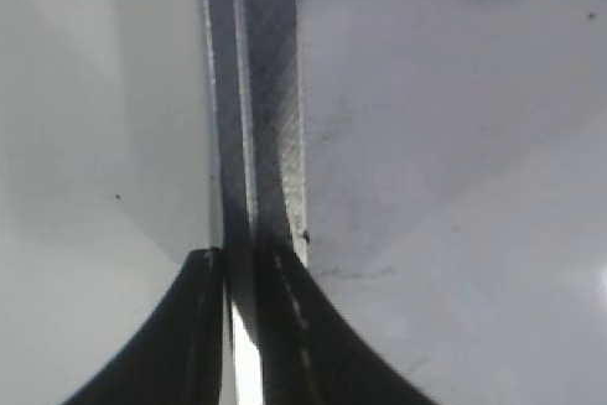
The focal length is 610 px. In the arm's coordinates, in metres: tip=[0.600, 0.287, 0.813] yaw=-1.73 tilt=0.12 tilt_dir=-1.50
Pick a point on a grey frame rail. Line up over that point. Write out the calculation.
Grey frame rail: pixel (264, 79)
Going straight down, the gripper lands at: (244, 299)
Error right in the picture ~ 0.004 m
Error up in the picture ~ 0.045 m
Picture right, in the arm's axes = (cos(yaw), sin(yaw)) = (cos(-1.73), sin(-1.73)) = (-0.159, -0.987)
Picture up, in the arm's axes = (-sin(yaw), cos(yaw)) = (0.987, -0.159)
Move = error right * picture right + error up * picture up = 0.004 * (-0.159, -0.987) + 0.045 * (0.987, -0.159) = (0.044, -0.011) m
Goal = tip + move = (0.600, 0.287) + (0.044, -0.011) = (0.644, 0.276) m
Distance to move = sqrt(0.044**2 + (-0.011)**2) = 0.045 m
Lined up already (within 0.02 m)? 0.045 >= 0.02, so no
